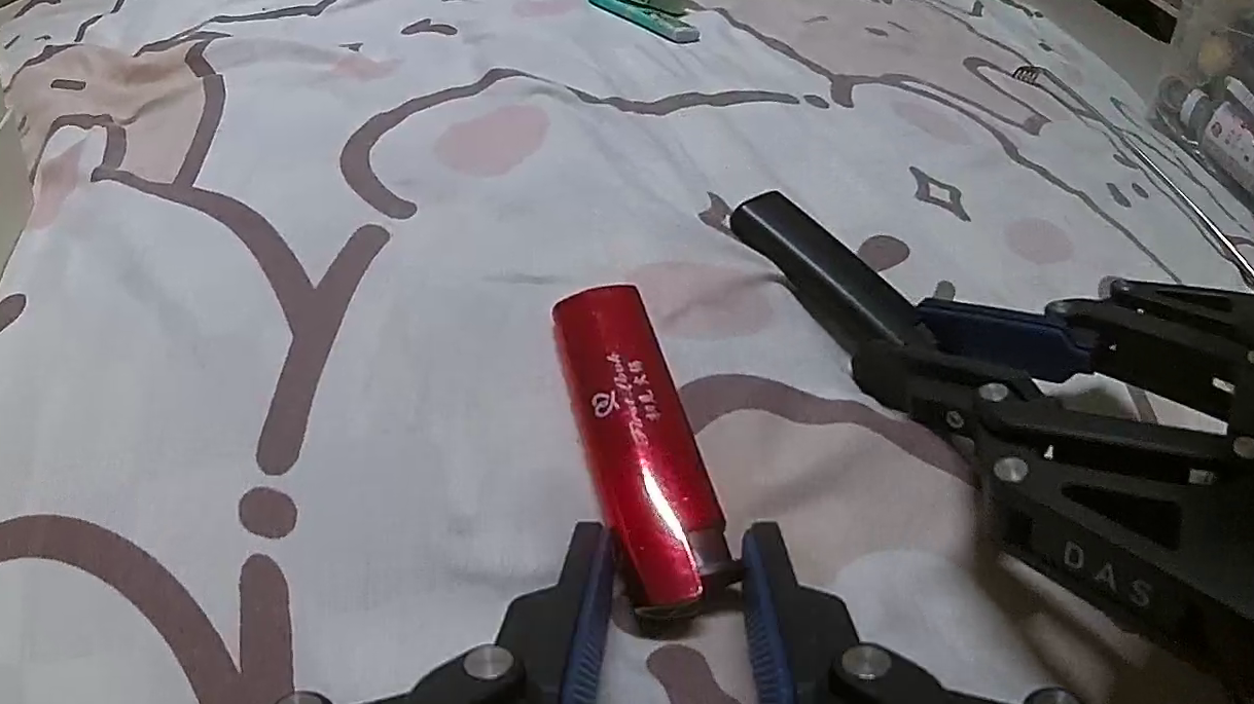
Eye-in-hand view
How wide should I open the fingers to get around the red lighter? Answer in a sentence.
=> Side to side, the width of the red lighter is about 0.9 in.
Next, the distance between the patterned sheet at (x=263, y=442) and the red lighter at (x=652, y=479). Answer in a sentence.
=> The estimated distance from the red lighter at (x=652, y=479) to the patterned sheet at (x=263, y=442) is 3.5 in.
